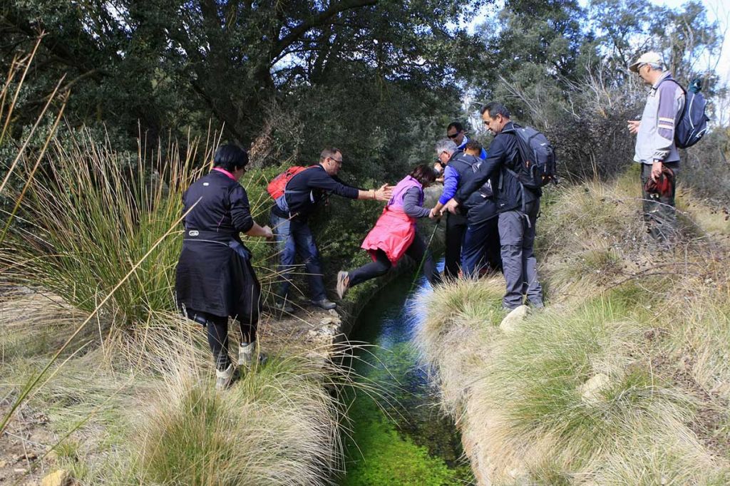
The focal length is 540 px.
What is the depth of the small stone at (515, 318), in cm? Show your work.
Edge pixels: (526, 305), (502, 330)
Actual size ≈ 28.3 cm
Size in pixels = √((526 - 502)² + (330 - 305)²) = 35 px
Distance = focal length · actual size / size in pixels = 540 · 28.3 / 35 = 436.6 cm
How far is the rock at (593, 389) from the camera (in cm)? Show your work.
Edge pixels: (582, 399), (608, 375)
Actual size ≈ 19.5 cm
Size in pixels = √((608 - 582)² + (399 - 375)²) = 35 px
Distance = focal length · actual size / size in pixels = 540 · 19.5 / 35 = 300.9 cm
